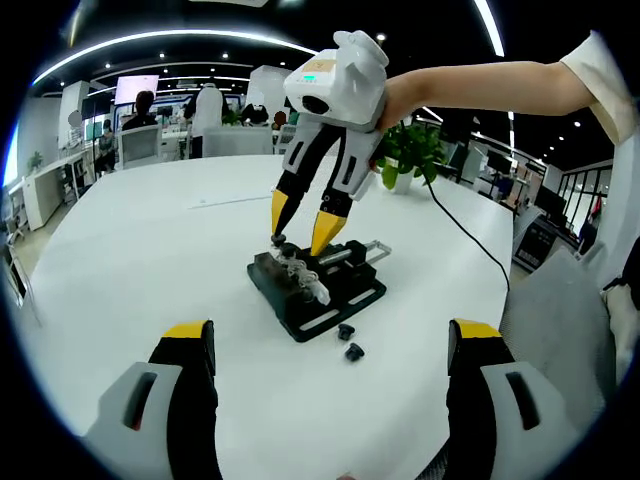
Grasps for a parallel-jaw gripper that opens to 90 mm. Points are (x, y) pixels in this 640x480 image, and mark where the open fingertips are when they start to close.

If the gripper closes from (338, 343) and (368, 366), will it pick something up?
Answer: Yes

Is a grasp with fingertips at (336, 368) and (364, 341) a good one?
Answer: Yes

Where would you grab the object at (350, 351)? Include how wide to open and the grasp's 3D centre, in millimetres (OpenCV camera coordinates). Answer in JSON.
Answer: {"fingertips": [[341, 366], [363, 345]], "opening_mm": 36, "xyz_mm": [25, 127, 188]}

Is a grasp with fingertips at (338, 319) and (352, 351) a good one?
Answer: No

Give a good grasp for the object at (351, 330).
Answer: [[326, 340], [362, 328]]

